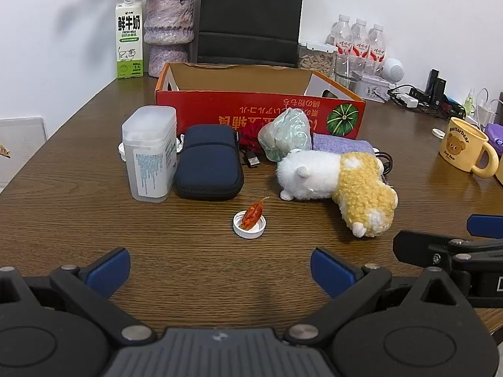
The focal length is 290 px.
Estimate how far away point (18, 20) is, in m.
0.67
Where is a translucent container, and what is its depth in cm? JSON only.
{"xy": [150, 131], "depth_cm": 25.2}
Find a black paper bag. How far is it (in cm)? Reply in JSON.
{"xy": [252, 4], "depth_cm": 61.0}
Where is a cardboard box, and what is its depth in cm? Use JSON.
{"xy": [205, 93], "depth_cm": 37.7}
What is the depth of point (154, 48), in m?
0.68
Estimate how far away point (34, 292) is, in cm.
7.9
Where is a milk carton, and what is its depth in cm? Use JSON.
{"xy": [128, 10], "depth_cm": 62.0}
